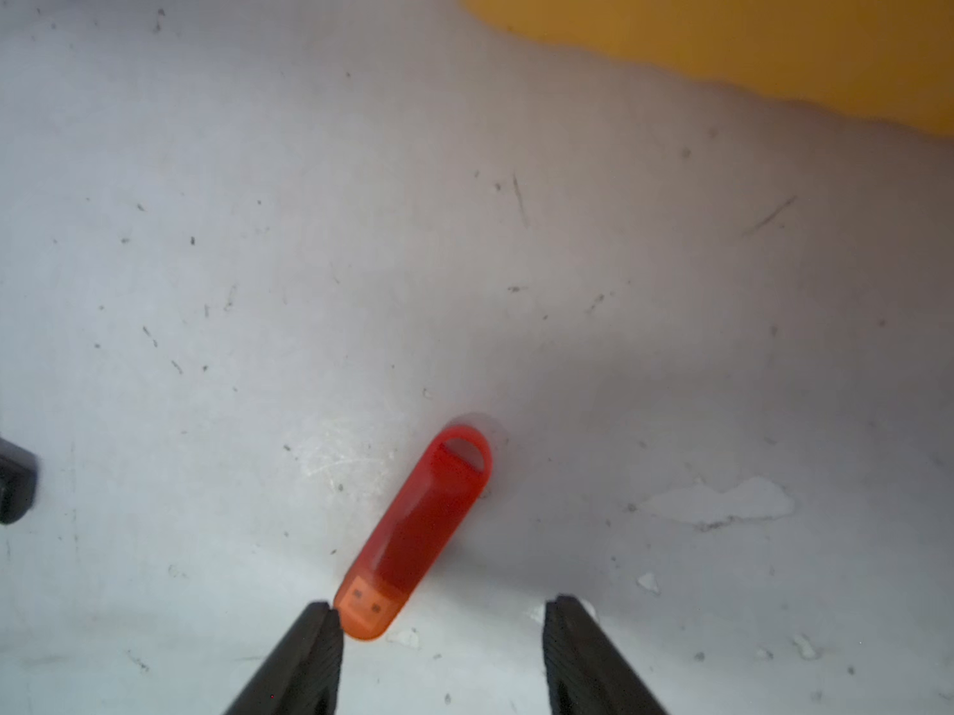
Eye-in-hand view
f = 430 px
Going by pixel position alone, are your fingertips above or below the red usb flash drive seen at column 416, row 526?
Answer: In the image, the fingertips are below the red usb flash drive seen at column 416, row 526.
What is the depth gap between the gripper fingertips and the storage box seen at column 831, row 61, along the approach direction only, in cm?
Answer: About 4.5 cm, forward only.
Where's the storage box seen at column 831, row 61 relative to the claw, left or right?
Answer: Confirmed: right.
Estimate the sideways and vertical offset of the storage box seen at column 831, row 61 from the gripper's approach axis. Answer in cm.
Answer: It's 8.0 cm to the right and 10.3 cm up.
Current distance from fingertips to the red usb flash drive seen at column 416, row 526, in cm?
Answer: Roughly 2.3 cm.
